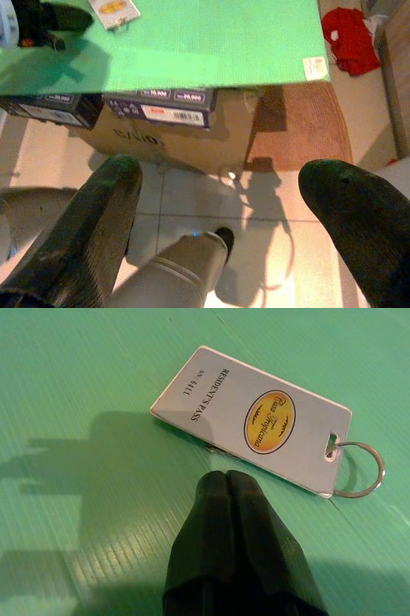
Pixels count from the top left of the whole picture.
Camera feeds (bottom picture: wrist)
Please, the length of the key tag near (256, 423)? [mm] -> around 101 millimeters
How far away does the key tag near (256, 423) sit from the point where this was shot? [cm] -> around 11.2 centimeters
